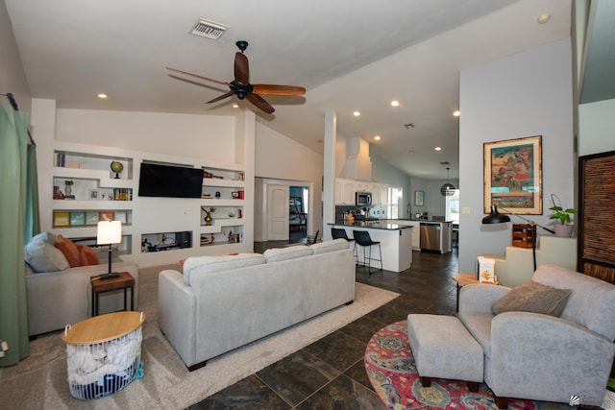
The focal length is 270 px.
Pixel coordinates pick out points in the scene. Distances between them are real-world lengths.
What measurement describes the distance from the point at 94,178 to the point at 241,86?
3697 millimetres

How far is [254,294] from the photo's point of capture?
2.46m

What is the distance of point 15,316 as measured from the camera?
6.93 ft

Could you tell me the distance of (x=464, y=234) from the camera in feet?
13.4

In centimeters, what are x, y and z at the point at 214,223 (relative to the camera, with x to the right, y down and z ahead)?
(-228, 45, 654)

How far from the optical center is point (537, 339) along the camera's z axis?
5.62ft

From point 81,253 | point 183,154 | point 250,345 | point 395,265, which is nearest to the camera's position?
point 250,345

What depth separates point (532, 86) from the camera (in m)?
3.54

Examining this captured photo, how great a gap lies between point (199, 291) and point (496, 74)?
4698 millimetres

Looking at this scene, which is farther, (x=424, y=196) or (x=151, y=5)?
(x=424, y=196)

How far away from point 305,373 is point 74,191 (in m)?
5.53

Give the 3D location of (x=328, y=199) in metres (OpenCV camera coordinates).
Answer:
(0.48, -0.13, 6.12)

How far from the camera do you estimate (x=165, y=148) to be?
6059mm

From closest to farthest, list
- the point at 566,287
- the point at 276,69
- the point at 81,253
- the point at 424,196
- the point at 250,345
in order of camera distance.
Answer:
the point at 566,287
the point at 250,345
the point at 81,253
the point at 276,69
the point at 424,196

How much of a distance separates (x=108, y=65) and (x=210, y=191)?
3.54 meters

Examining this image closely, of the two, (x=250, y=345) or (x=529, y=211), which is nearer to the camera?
(x=250, y=345)

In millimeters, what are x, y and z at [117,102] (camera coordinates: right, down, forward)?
(-3536, -1916, 4953)

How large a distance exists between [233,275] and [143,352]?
3.48 ft

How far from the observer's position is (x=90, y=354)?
1.79m

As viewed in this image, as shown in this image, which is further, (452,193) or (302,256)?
(452,193)

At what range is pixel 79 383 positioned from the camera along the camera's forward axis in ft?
5.82

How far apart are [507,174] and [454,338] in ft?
9.37

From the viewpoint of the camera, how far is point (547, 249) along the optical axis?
2914mm
